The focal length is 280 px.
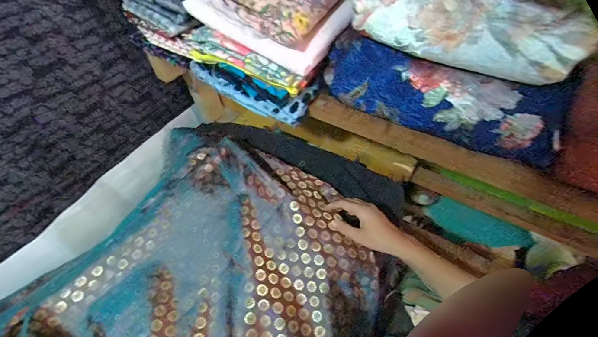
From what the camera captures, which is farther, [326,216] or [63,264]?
[63,264]

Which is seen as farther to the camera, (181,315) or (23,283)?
(23,283)

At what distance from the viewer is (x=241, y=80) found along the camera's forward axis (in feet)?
1.365

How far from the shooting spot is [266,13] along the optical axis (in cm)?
34.2

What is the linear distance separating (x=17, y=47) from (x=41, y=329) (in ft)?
1.483

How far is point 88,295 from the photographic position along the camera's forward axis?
46.6cm

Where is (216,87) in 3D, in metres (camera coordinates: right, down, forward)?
(-0.132, -0.130, 0.453)

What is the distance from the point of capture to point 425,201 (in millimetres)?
759

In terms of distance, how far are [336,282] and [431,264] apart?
14.6 centimetres

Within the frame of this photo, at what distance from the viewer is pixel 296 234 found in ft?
1.582

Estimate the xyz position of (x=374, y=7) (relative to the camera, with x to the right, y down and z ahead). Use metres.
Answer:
(0.085, -0.180, 0.317)

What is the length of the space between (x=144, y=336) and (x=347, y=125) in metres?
0.429

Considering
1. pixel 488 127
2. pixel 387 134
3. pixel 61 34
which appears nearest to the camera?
pixel 488 127

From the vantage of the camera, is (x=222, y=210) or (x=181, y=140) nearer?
(x=222, y=210)

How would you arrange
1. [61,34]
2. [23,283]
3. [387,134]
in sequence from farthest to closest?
[23,283] > [61,34] > [387,134]

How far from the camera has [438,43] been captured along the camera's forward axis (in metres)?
0.304

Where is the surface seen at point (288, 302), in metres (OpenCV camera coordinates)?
(-0.016, 0.206, 0.438)

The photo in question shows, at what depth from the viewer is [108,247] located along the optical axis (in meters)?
0.514

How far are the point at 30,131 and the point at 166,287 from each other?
39.4cm

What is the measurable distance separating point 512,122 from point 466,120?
0.145 feet

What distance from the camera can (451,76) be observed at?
13.18 inches

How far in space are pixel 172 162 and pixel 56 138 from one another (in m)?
0.230

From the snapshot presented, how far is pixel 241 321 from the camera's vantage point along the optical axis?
1.374 feet
